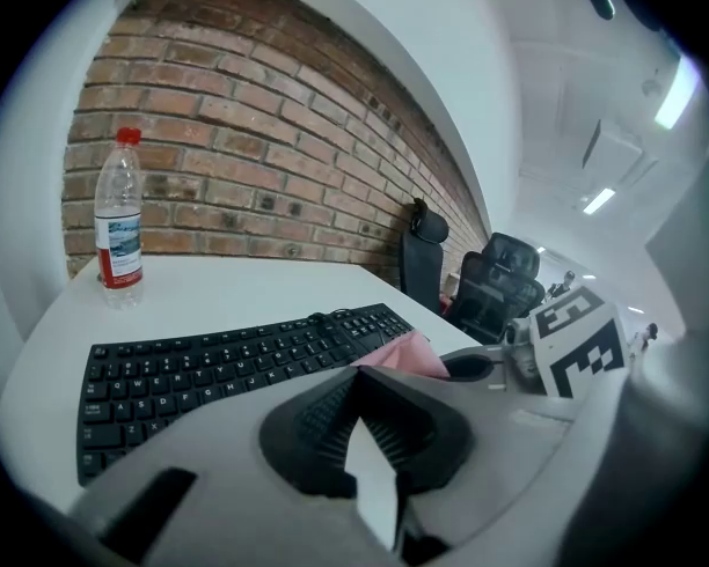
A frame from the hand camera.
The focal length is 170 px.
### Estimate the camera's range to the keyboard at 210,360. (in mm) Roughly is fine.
About 126 mm

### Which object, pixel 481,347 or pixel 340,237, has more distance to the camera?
Pixel 340,237

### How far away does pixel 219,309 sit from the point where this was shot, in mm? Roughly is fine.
About 225 mm

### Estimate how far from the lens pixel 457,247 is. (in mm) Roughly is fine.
About 1528 mm

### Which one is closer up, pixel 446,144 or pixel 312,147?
Pixel 312,147

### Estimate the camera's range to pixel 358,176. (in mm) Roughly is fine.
About 523 mm

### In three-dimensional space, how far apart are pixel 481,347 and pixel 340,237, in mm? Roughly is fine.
About 528 mm

